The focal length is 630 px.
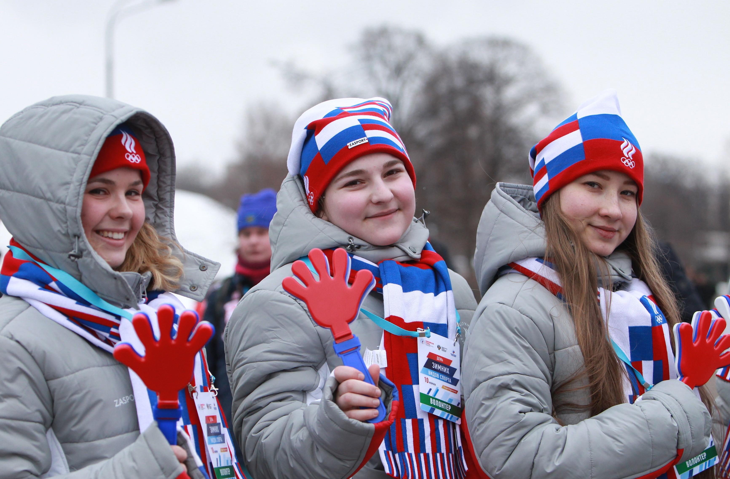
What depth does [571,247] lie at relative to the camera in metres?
2.14

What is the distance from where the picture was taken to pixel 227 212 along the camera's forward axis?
14047 millimetres

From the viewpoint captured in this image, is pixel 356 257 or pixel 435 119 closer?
pixel 356 257

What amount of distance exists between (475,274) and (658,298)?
2.16 feet

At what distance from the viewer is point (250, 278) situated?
4.39m

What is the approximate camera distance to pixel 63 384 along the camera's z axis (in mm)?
1656

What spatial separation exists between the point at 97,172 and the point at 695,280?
482 inches

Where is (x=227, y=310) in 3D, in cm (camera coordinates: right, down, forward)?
(-94, 49, 428)

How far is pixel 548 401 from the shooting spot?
1.92m

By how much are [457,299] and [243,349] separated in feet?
2.75

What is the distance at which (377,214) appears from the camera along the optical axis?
2.22 m

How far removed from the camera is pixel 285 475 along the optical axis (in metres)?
1.85

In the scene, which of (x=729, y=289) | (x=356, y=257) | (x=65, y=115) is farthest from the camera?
(x=729, y=289)

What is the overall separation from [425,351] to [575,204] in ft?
2.37

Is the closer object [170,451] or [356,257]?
[170,451]

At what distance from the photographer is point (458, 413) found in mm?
2109

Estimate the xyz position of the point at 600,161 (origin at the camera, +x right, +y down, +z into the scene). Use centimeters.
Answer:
(80, -27, 213)

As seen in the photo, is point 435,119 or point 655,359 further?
point 435,119

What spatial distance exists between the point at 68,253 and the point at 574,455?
155 centimetres

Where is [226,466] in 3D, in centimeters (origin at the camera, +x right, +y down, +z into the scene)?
(-42, 69, 191)

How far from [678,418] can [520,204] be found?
3.00 feet

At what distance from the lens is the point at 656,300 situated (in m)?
2.27

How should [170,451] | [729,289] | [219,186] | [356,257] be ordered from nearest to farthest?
[170,451], [356,257], [729,289], [219,186]
